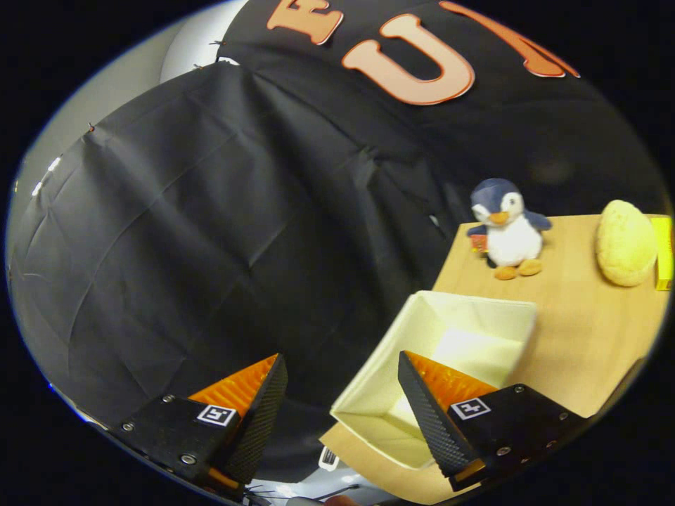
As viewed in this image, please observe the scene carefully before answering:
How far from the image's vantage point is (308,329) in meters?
0.708

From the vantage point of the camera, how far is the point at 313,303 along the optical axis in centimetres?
73.1

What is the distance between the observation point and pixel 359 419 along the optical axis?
0.285 m

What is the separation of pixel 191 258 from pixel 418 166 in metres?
0.852

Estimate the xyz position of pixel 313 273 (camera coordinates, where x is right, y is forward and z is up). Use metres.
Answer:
(-0.079, 0.746, -0.077)

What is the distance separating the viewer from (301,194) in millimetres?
770

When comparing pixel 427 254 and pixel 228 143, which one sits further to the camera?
pixel 427 254

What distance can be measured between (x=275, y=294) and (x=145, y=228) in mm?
481

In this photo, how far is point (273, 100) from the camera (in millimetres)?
730

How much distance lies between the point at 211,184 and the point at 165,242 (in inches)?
9.99

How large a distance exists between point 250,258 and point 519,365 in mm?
726

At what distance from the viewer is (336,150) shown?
797 millimetres

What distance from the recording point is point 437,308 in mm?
362

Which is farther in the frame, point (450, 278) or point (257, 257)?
point (257, 257)

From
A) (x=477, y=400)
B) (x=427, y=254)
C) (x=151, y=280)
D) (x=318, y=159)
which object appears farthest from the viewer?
(x=427, y=254)

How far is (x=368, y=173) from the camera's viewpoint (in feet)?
2.691

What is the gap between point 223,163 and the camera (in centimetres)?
65.8

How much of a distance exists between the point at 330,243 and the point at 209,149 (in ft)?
1.931

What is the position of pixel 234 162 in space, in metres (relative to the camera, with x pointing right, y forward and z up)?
(-0.349, 0.675, 0.355)

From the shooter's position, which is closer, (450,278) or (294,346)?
(450,278)

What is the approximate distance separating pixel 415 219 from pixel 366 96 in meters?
0.573

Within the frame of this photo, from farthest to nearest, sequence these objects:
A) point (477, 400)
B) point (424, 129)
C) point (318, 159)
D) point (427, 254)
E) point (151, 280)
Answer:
point (427, 254), point (318, 159), point (424, 129), point (151, 280), point (477, 400)

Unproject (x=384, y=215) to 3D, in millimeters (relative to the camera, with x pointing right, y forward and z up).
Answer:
(183, 871, 168)
